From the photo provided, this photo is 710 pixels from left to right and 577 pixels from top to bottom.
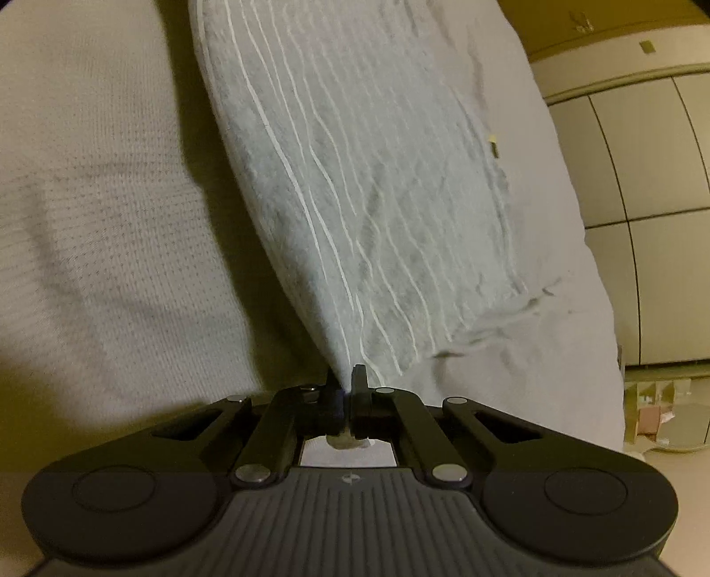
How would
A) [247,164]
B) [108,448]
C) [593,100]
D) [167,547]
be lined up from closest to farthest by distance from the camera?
[167,547], [108,448], [247,164], [593,100]

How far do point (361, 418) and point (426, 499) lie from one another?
0.153ft

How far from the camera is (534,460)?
0.188 feet

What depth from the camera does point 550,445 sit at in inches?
2.44

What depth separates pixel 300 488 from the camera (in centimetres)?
5.5

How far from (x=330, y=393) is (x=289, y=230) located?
60mm

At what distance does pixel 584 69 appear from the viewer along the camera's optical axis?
114.4 cm

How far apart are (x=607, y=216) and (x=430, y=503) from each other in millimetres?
1953

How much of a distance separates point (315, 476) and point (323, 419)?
1.42 inches

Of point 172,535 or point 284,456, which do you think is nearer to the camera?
point 172,535

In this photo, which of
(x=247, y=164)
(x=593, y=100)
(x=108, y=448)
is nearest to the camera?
(x=108, y=448)

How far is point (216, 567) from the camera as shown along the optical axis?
0.033 m

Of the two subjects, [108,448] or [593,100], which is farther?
[593,100]

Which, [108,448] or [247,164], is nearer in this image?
[108,448]

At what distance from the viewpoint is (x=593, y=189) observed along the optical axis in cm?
136.0

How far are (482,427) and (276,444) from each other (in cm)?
5.1

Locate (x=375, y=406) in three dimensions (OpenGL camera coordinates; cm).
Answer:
(0.8, -3.3, -10.3)

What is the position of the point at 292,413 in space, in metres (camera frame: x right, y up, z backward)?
(-0.017, -0.031, -0.089)

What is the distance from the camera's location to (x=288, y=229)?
0.117m

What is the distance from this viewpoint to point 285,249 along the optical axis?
0.384 ft

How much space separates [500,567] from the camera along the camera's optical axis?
33mm

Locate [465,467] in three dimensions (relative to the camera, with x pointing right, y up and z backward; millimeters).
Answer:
(24, -34, -59)
